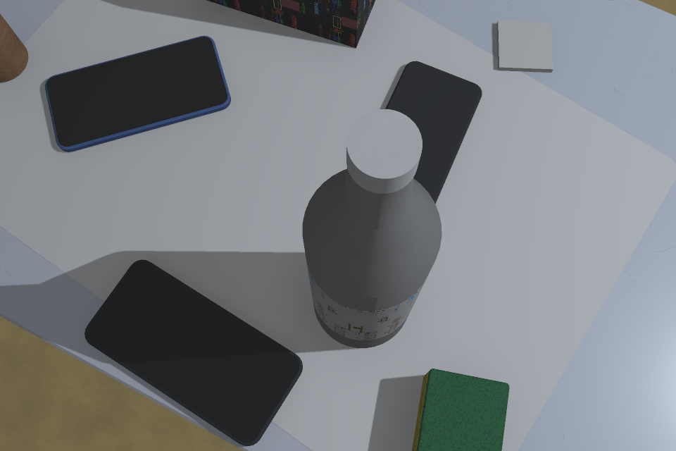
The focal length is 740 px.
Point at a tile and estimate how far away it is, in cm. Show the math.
Location: (524, 46)
Edges: (497, 46), (551, 46)
Size in pixels = 551 - 497 = 54 px
Real size ≈ 4.7 cm
Depth = focal length * real size / size in pixels = 740 * 4.7 / 54 = 64.4 cm
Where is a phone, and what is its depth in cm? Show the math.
Location: (136, 93)
Edges: (50, 116), (221, 69)
Size in pixels = sqrt((221 - 50)^2 + (116 - 69)^2) = 177 px
Real size ≈ 14.8 cm
Depth = focal length * real size / size in pixels = 740 * 14.8 / 177 = 61.9 cm
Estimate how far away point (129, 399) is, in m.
1.476
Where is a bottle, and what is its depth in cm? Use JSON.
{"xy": [371, 233], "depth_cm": 35.0}
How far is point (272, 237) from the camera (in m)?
0.594
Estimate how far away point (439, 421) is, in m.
0.511
